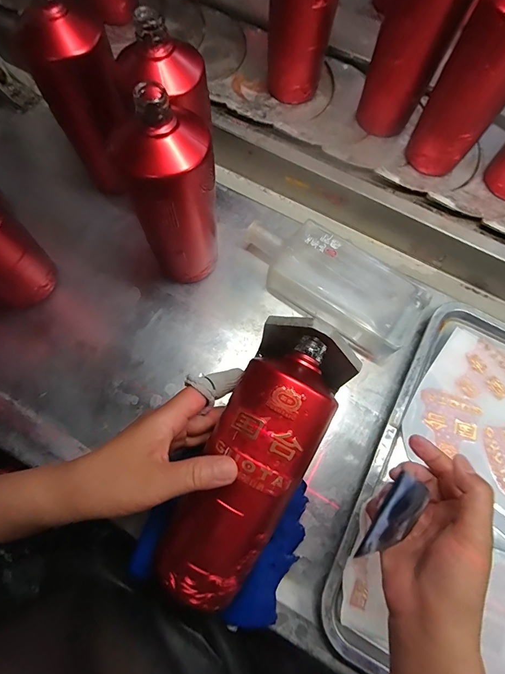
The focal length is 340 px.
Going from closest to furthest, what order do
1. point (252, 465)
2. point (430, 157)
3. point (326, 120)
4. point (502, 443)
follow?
point (252, 465) → point (502, 443) → point (430, 157) → point (326, 120)

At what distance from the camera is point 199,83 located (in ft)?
1.031

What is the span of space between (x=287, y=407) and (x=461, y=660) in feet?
0.599

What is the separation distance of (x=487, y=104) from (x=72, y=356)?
54.7 centimetres

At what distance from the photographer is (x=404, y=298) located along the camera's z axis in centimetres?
39.2

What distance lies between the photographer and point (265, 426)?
0.820ft

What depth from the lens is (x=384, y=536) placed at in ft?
0.894

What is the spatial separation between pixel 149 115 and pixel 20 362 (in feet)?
1.014

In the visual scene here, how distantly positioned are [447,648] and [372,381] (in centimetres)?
23.8

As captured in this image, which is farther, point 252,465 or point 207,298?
point 207,298

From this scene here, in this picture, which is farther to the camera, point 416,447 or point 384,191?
point 384,191

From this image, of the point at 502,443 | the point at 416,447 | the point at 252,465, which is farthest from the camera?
the point at 502,443

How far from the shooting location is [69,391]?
38.4 centimetres

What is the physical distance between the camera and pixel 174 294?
1.411 ft

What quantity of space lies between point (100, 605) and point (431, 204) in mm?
567

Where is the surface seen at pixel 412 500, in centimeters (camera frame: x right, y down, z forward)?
(12.7, 13.0, 27.3)

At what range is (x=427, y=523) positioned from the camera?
287mm

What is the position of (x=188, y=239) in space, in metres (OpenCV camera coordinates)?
(-0.064, -0.098, 0.346)

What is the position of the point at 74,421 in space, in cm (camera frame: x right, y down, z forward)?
(-19.5, 9.3, 37.7)

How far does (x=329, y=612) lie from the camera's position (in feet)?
1.010

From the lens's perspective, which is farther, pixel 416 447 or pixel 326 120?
pixel 326 120

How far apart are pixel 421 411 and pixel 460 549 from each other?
175 millimetres

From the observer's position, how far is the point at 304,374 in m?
0.289
